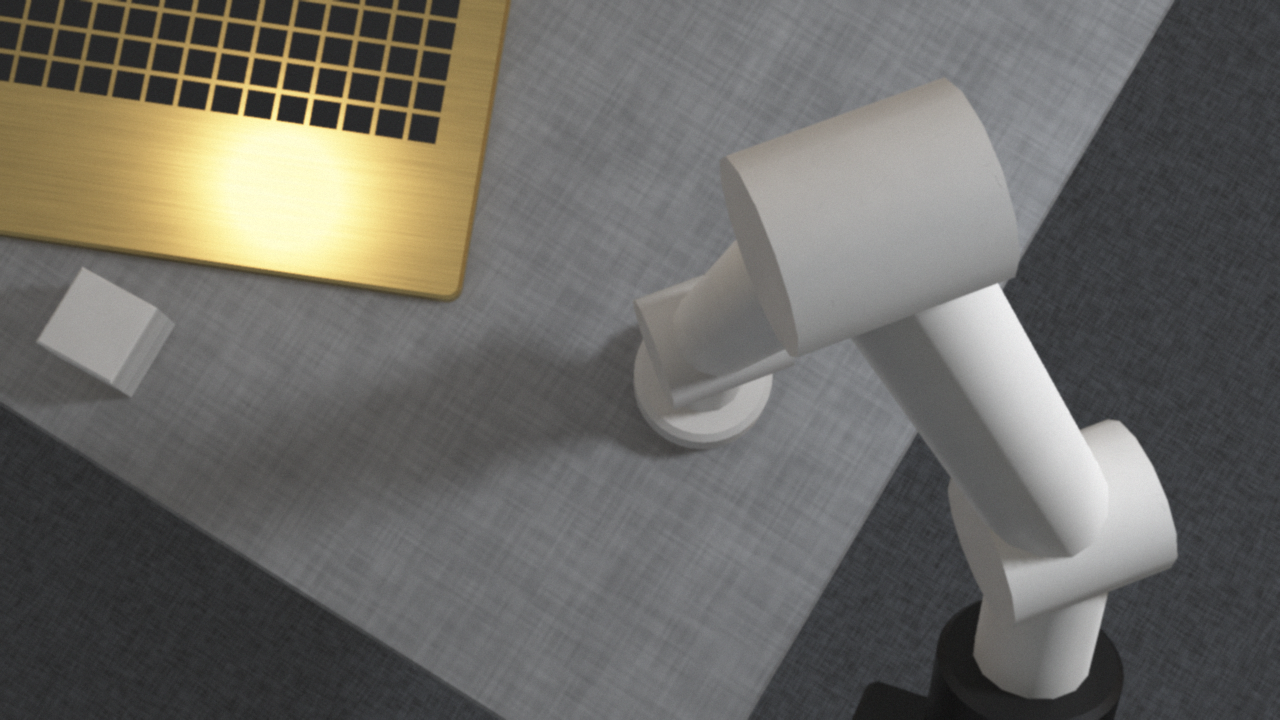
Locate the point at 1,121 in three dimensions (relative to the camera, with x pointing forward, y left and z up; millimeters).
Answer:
(1120, 364, 136)

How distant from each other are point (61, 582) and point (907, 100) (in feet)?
4.664

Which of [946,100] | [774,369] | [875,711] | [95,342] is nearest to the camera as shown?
[946,100]

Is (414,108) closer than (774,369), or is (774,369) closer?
(774,369)

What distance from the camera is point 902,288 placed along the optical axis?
1.678 feet

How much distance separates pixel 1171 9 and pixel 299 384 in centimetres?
111.2

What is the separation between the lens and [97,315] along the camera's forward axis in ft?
3.490

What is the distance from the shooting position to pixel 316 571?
108.8 cm

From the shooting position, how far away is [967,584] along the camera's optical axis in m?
1.791

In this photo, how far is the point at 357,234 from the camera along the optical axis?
1110 mm

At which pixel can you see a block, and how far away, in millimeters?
(106, 332), 1062 millimeters

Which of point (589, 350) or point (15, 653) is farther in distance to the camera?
point (15, 653)

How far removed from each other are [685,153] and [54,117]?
0.361 m

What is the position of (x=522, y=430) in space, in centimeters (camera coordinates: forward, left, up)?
(110.3, 6.6, -4.0)

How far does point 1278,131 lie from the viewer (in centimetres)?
187.2

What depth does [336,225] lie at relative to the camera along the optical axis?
1.111 meters

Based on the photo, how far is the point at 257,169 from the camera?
111.6cm

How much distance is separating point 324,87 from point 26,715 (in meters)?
0.874
